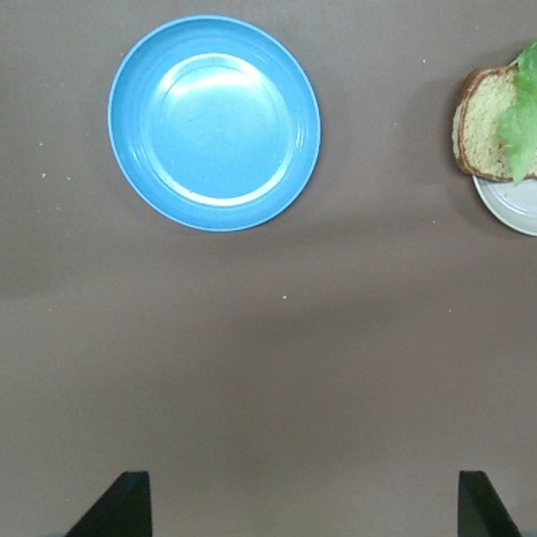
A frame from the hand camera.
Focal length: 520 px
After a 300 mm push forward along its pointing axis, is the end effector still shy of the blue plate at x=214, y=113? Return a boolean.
true
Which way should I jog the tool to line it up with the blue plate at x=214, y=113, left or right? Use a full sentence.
To line up with the blue plate at x=214, y=113, the gripper must shift left.
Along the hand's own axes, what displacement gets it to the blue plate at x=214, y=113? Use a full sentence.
The TCP reaches the blue plate at x=214, y=113 after a tool-frame translation of 113 mm left, 198 mm up and 362 mm forward.
